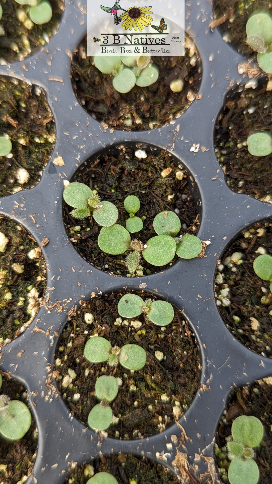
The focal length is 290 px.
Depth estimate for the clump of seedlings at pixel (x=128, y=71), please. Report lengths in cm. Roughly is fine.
About 8 centimeters
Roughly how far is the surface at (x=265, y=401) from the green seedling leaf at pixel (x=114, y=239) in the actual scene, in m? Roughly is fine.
About 0.06 meters
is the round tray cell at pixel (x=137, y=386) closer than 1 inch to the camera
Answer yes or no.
No
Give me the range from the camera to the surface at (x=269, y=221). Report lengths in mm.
About 86 millimeters
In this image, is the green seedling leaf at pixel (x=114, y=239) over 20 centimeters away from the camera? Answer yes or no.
No
